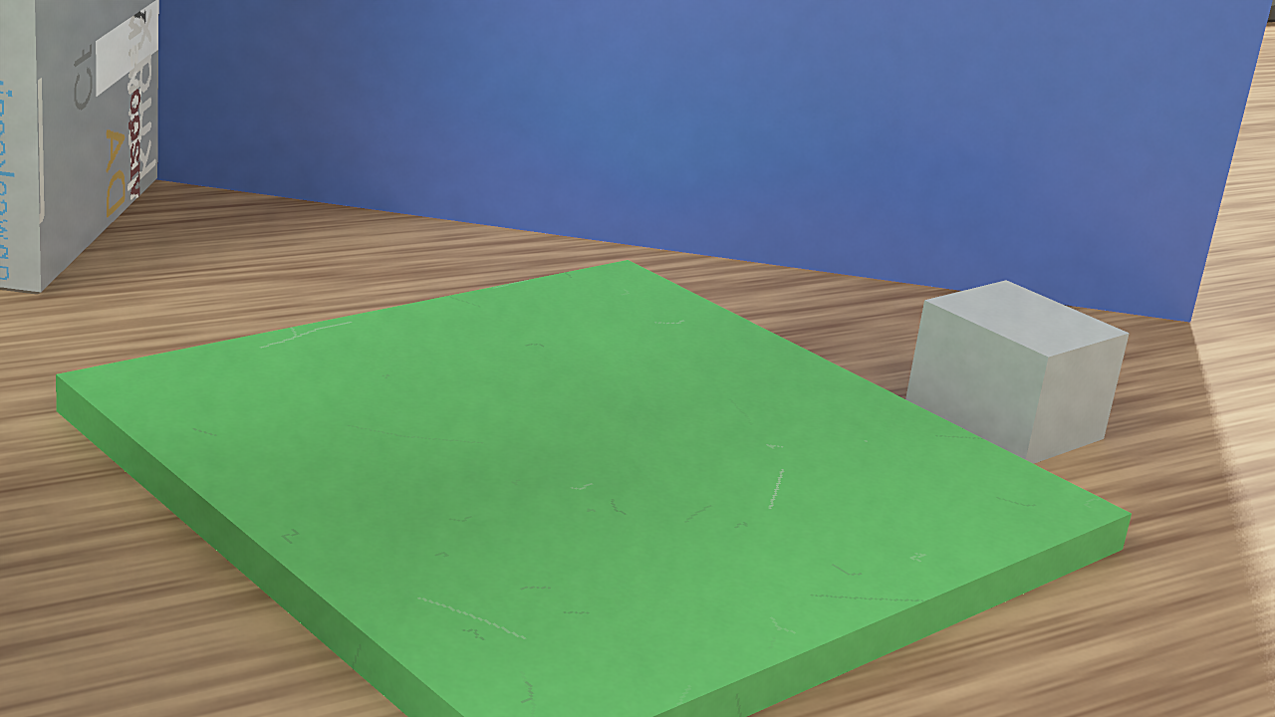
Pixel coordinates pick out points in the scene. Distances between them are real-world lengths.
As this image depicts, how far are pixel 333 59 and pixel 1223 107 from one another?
6.29 inches

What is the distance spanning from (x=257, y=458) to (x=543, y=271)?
99 millimetres

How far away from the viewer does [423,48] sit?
0.324m

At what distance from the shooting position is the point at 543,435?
0.244 meters

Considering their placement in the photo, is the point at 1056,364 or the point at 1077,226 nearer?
the point at 1056,364

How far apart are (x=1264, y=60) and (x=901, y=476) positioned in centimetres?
36.8

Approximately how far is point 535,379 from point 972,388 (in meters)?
0.066

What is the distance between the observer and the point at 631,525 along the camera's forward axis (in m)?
0.224

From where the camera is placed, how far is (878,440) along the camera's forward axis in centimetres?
25.5

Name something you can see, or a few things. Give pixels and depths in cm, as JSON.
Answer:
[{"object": "tile", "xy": [583, 498], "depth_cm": 22.9}]

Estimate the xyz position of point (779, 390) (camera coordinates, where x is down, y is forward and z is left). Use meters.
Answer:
(0.005, 0.267, -0.021)

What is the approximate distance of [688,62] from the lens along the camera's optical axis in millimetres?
321

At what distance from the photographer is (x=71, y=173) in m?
0.289

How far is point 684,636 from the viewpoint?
201mm

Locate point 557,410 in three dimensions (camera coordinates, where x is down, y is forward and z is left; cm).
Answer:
(0.7, 25.2, 1.1)

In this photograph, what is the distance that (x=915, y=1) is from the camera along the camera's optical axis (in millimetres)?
313

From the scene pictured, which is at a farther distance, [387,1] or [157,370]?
[387,1]

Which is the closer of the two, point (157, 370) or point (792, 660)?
point (792, 660)
